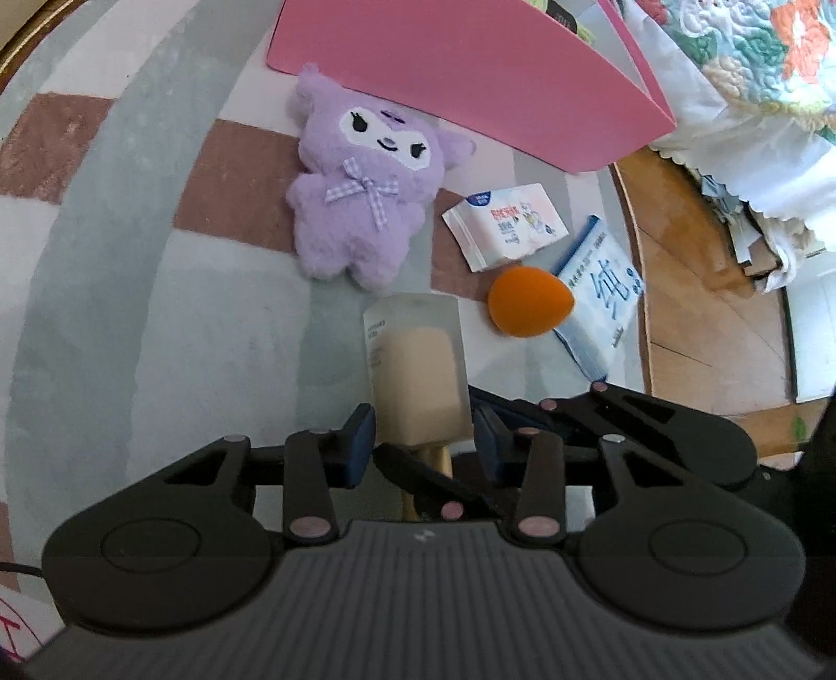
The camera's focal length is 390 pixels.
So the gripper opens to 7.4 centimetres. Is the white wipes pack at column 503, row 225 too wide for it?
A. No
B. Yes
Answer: A
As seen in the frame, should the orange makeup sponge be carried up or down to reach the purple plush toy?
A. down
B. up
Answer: B
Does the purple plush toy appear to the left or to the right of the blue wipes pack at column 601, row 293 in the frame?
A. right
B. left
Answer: B
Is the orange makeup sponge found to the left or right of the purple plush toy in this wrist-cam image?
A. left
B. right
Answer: B
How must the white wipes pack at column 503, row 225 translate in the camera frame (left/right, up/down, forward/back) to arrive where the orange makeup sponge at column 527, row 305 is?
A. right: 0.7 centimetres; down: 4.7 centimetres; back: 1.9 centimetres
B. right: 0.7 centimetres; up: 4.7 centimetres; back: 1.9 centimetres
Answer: A
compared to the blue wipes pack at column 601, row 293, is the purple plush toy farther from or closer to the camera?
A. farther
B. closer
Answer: B
